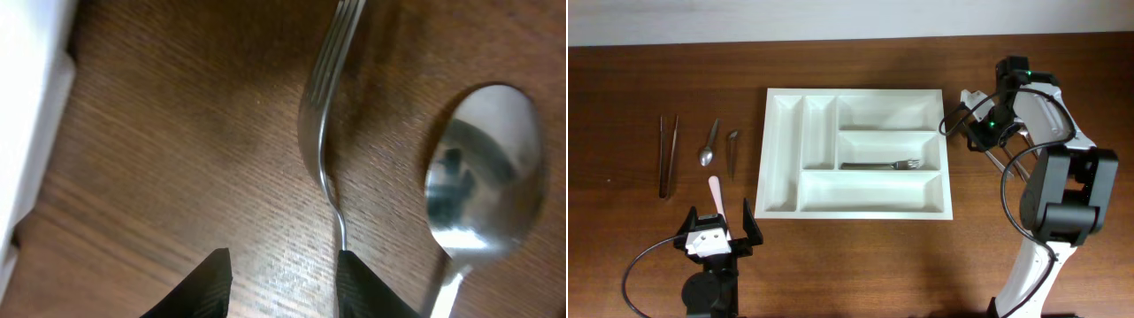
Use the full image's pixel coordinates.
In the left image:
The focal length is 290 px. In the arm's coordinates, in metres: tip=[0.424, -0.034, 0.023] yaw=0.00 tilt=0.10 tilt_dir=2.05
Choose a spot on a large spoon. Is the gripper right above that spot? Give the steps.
Large spoon: at (482, 177)
Spot straight below the gripper: (284, 213)
Offset right in the picture ~ 0.079 m
Offset up in the picture ~ 0.019 m
Picture right, in the arm's axes = (cos(yaw), sin(yaw)) = (cos(0.00), sin(0.00)) = (1.000, 0.000)
Picture up, in the arm's axes = (-sin(yaw), cos(yaw)) = (0.000, 1.000)
Move = offset right * picture right + offset up * picture up = 0.079 * (1.000, 0.000) + 0.019 * (0.000, 1.000) = (0.079, 0.019) m
Goal = tip + move = (0.424, -0.034) + (0.079, 0.019) = (0.503, -0.015) m
Length of the move = sqrt(0.079**2 + 0.019**2) = 0.081 m
Lined up (within 0.02 m)? 0.081 >= 0.02, so no
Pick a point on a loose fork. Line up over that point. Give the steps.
Loose fork: at (313, 129)
Spot straight below the gripper: (284, 213)
Offset right in the picture ~ 0.011 m
Offset up in the picture ~ 0.038 m
Picture right, in the arm's axes = (cos(yaw), sin(yaw)) = (cos(0.00), sin(0.00)) = (1.000, 0.000)
Picture up, in the arm's axes = (-sin(yaw), cos(yaw)) = (0.000, 1.000)
Move = offset right * picture right + offset up * picture up = 0.011 * (1.000, 0.000) + 0.038 * (0.000, 1.000) = (0.011, 0.038) m
Goal = tip + move = (0.424, -0.034) + (0.011, 0.038) = (0.435, 0.004) m
Length of the move = sqrt(0.011**2 + 0.038**2) = 0.040 m
Lined up already (within 0.02 m)? 0.040 >= 0.02, so no
